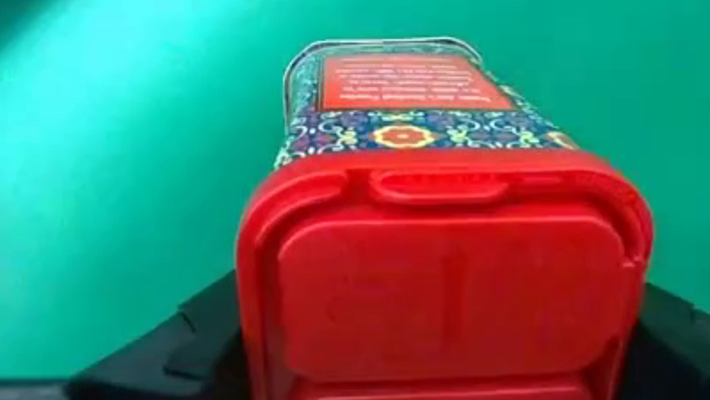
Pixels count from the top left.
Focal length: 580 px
How far into the scene is the point at (593,386), counting from the camera, in mm? Roughly is fine. Number only.
Answer:
74
How far does the camera sit from the point at (477,184), in mm? Roughly is fine. Number only.
Answer:
61
Is there a red-lidded paprika tin in view?
Answer:
Yes
